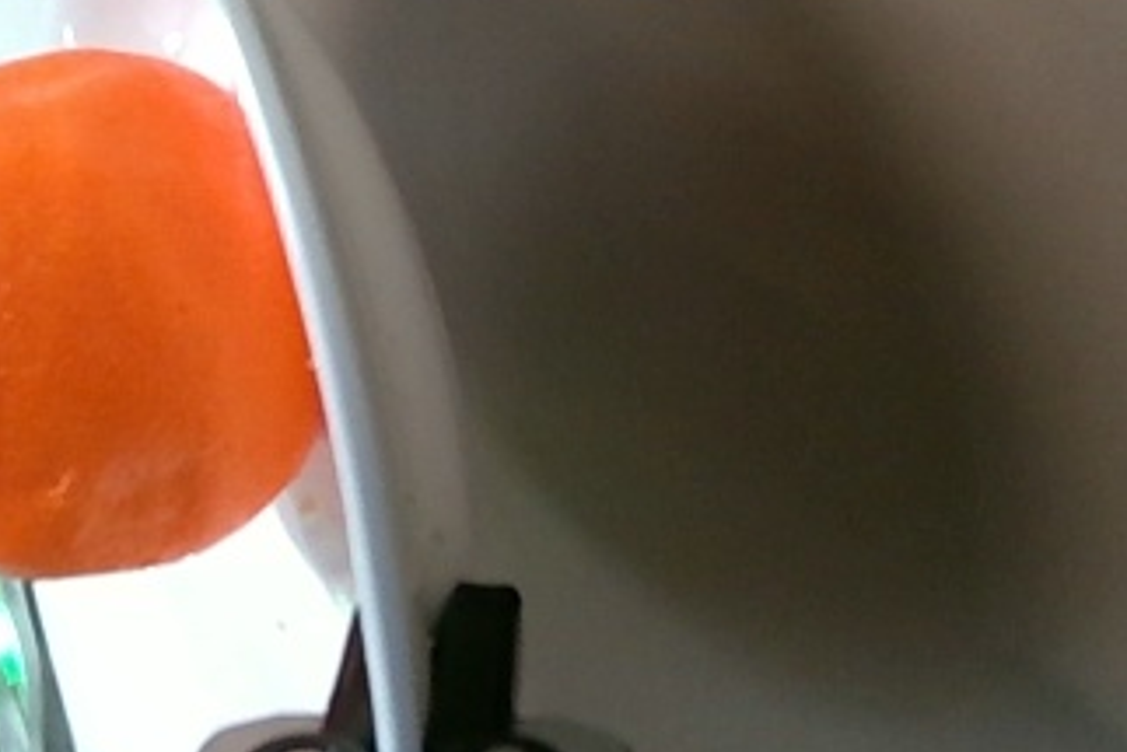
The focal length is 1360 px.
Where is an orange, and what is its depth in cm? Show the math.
Pixel: (85, 344)
Endpoints: (25, 62), (133, 564)
Size in pixels = √((133 − 25)² + (564 − 62)²) = 513 px
Real size ≈ 6.9 cm
Depth = focal length × real size / size in pixels = 1360 × 6.9 / 513 = 18.3 cm
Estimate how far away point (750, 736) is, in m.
0.198
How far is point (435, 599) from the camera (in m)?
0.140
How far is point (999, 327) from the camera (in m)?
0.150
